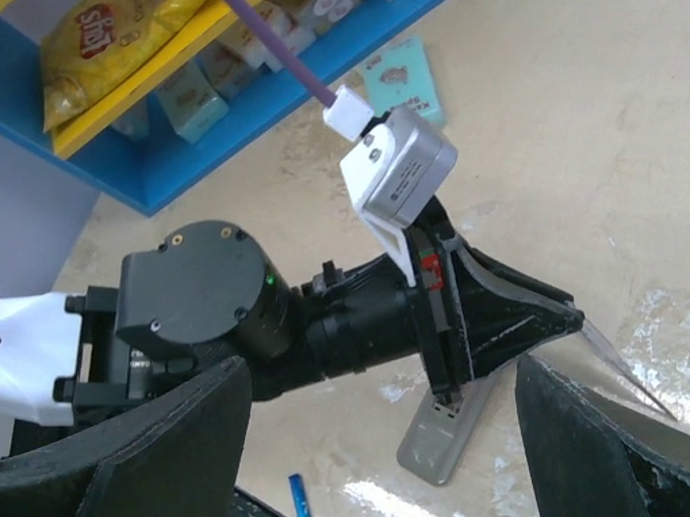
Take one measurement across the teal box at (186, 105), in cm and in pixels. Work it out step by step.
Actual size ≈ 6.9 cm
Opposite edges: (169, 119), (211, 87)
Size in the image = √((211 − 169)² + (119 − 87)²) = 53 px
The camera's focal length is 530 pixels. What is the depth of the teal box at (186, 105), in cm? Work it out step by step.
Distance from the camera = focal length × actual size ÷ size in the image = 530 × 6.9 ÷ 53 = 69.0 cm
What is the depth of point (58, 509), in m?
0.062
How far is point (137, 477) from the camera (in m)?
0.081
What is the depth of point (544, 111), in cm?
49.9
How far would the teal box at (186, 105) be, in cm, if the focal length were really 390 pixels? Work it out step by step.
Distance from the camera = focal length × actual size ÷ size in the image = 390 × 6.9 ÷ 53 = 50.8 cm
